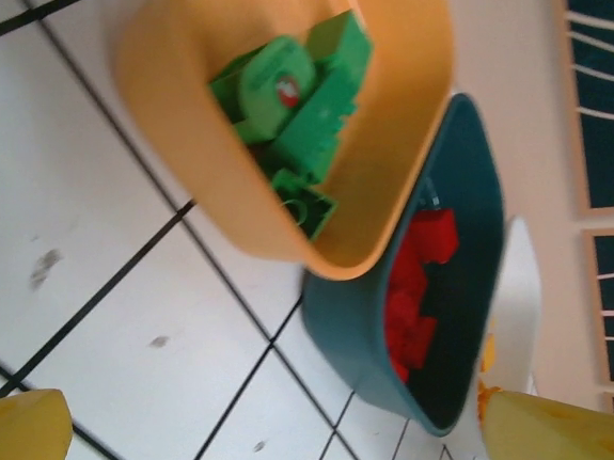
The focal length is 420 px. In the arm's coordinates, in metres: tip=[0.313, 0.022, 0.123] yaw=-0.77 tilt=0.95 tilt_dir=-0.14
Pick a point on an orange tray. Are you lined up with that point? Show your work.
Orange tray: pixel (177, 63)
Spot straight below the gripper: (63, 349)
Offset right in the image: about 0.009 m
Offset up in the image: about 0.100 m
Image right, in the arm's axes = (cos(yaw), sin(yaw)) = (cos(-0.77), sin(-0.77)) = (0.718, -0.696)
Image up, in the arm's axes = (-sin(yaw), cos(yaw)) = (0.696, 0.718)
Move = offset right * image right + offset up * image up = 0.009 * (0.718, -0.696) + 0.100 * (0.696, 0.718) = (0.076, 0.066) m
Target = tip + move = (0.313, 0.022) + (0.076, 0.066) = (0.389, 0.088) m
Distance to move = sqrt(0.076^2 + 0.066^2) = 0.101 m
Lined up (within 0.02 m)? 0.101 >= 0.02, so no
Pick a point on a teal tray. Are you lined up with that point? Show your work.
Teal tray: pixel (358, 331)
Spot straight below the gripper: (63, 349)
Offset right in the image: about 0.139 m
Offset up in the image: about -0.002 m
Image right, in the arm's axes = (cos(yaw), sin(yaw)) = (cos(-0.77), sin(-0.77)) = (0.718, -0.696)
Image up, in the arm's axes = (-sin(yaw), cos(yaw)) = (0.696, 0.718)
Move = offset right * image right + offset up * image up = 0.139 * (0.718, -0.696) + (-0.002) * (0.696, 0.718) = (0.098, -0.098) m
Target = tip + move = (0.313, 0.022) + (0.098, -0.098) = (0.411, -0.076) m
Distance to move = sqrt(0.098^2 + (-0.098)^2) = 0.139 m
Lined up (within 0.02 m)? 0.139 >= 0.02, so no
